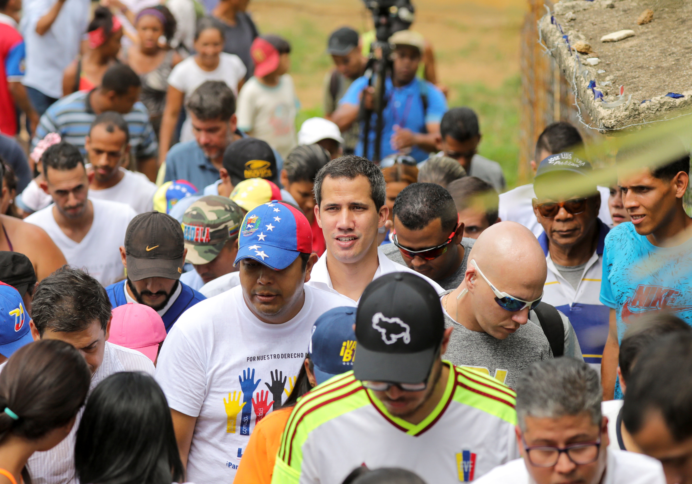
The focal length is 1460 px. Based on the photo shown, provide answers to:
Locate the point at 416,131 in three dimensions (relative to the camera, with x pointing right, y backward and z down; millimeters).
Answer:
(734, -15172, -1145)

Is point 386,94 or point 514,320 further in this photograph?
point 386,94

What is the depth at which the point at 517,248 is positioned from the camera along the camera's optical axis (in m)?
6.06

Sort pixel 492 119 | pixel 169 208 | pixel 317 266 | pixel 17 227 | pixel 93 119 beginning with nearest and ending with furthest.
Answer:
pixel 317 266 < pixel 17 227 < pixel 169 208 < pixel 93 119 < pixel 492 119

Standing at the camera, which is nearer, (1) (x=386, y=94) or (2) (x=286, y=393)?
(2) (x=286, y=393)

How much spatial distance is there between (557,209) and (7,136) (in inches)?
248

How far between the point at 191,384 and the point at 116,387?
1260mm

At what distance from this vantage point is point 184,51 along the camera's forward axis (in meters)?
19.3

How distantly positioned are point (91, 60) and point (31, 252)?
768 centimetres

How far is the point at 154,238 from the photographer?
25.1 ft

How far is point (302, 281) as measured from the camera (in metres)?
6.39

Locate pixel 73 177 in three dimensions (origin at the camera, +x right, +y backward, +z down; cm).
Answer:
(-179, -962, -43)

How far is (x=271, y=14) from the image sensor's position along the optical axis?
47500mm

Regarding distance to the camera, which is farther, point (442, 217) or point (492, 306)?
point (442, 217)

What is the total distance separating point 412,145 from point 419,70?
12.7 ft

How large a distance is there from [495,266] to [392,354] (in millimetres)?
1729

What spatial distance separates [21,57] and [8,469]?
41.5ft

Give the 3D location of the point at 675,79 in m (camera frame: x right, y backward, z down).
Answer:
(1.37, -6.06, -0.67)

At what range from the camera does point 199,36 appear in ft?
50.5

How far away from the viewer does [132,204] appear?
11.6 meters

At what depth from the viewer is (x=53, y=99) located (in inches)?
696

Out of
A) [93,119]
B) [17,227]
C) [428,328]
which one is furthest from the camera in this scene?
[93,119]

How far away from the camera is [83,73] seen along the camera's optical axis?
16.2 metres
